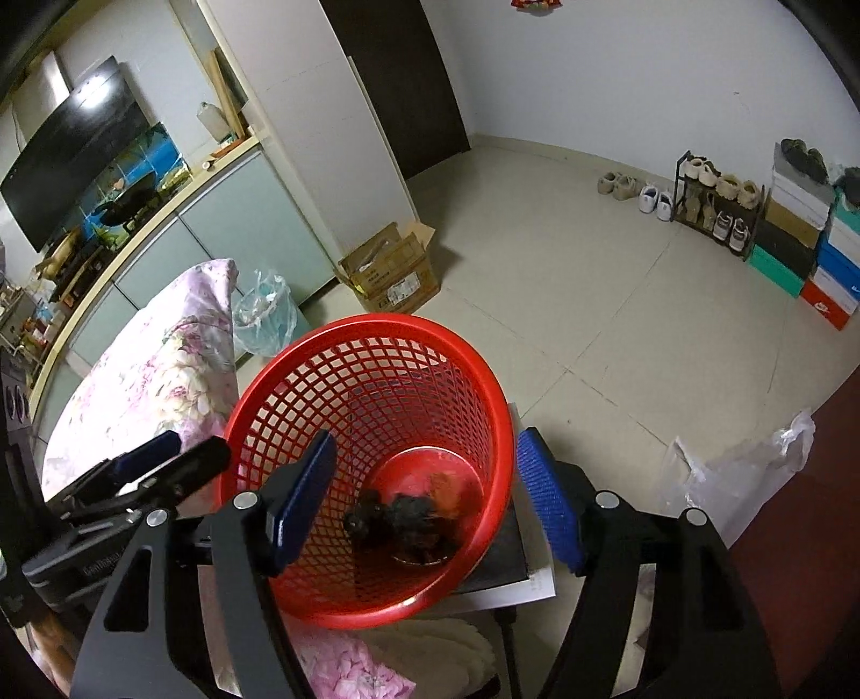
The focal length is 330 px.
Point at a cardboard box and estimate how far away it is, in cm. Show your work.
Position in the image: (389, 272)
Opposite edges: (358, 299), (427, 249)
Span in pixels = sqrt((427 - 358)^2 + (299 - 249)^2) = 85 px
Actual span ≈ 28.2 cm
Distance from the camera = focal length * actual span / span in pixels = 330 * 28.2 / 85 = 109.5 cm
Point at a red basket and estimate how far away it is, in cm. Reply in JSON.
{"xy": [410, 404], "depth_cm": 29.7}
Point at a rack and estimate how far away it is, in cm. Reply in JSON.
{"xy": [685, 185], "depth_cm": 91.4}
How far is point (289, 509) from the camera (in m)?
0.074
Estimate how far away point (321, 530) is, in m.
0.254
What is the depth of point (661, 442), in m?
0.669
